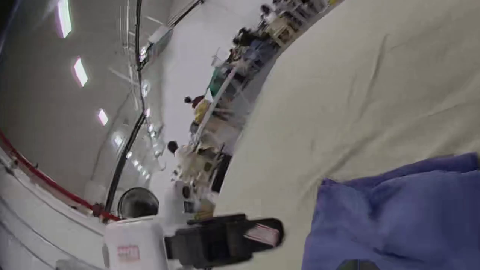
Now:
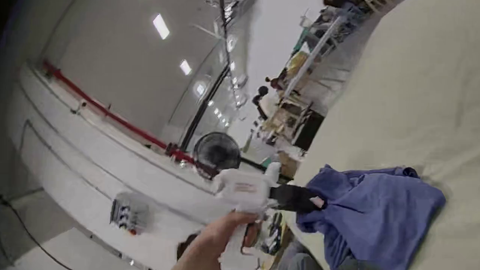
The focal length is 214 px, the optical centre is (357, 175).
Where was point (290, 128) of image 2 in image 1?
[207, 173]
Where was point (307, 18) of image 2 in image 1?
[218, 58]
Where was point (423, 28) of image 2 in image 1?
[301, 68]
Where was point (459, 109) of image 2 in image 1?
[312, 142]
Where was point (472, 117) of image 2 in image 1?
[319, 147]
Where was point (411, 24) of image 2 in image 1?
[294, 65]
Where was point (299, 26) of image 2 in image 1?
[211, 66]
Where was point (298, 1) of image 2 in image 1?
[209, 40]
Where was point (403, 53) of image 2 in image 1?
[284, 94]
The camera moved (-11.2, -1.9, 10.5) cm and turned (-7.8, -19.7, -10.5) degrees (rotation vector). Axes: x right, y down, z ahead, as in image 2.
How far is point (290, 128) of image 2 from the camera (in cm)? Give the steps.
Match in image 1: (207, 173)
Lens distortion: too large to triangulate
Estimated depth ~ 394.6 cm
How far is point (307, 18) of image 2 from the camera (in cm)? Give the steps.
Match in image 1: (218, 58)
Lens distortion: too large to triangulate
Estimated depth ~ 846.7 cm
